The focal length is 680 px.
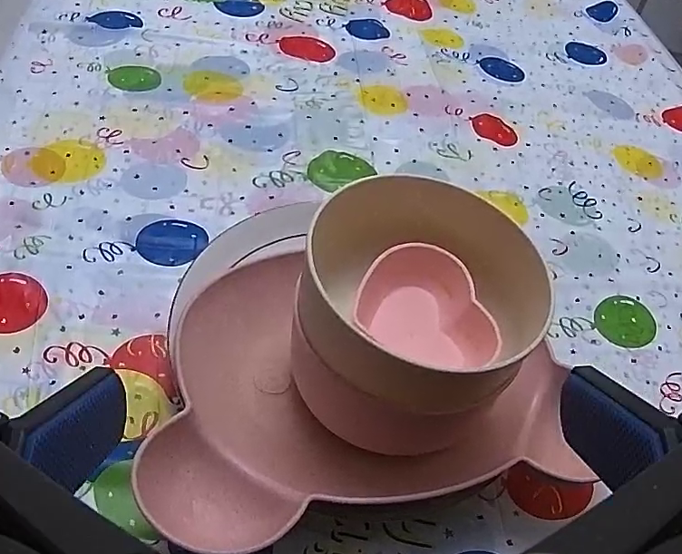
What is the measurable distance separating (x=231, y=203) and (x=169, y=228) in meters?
0.05

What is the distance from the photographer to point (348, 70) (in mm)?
572

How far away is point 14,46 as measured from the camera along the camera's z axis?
518 mm

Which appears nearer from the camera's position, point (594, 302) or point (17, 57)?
point (594, 302)

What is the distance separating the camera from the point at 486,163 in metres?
0.52

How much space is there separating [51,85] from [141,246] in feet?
0.61

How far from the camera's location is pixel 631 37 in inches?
28.19

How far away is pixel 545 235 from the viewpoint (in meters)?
0.48

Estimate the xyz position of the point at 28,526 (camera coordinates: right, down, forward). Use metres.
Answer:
(-0.036, 0.030, 0.070)

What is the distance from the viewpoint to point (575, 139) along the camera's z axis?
57.0cm

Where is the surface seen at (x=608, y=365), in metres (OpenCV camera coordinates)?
(0.173, 0.061, 0.418)

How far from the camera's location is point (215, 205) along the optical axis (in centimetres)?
44.7

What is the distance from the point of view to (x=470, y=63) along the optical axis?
2.025 ft

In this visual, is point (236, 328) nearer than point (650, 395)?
Yes

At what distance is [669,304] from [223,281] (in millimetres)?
324

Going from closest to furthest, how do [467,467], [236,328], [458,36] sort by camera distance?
[467,467] → [236,328] → [458,36]

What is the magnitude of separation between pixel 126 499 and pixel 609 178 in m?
0.45

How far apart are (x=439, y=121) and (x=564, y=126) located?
0.13 m

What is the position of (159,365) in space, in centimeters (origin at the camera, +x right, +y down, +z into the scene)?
(-10.0, 5.0, 36.4)

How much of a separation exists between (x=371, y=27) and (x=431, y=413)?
0.45 m

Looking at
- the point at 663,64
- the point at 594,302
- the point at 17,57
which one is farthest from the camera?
the point at 663,64

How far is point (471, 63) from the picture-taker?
618 mm

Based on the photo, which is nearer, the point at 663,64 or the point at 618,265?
the point at 618,265
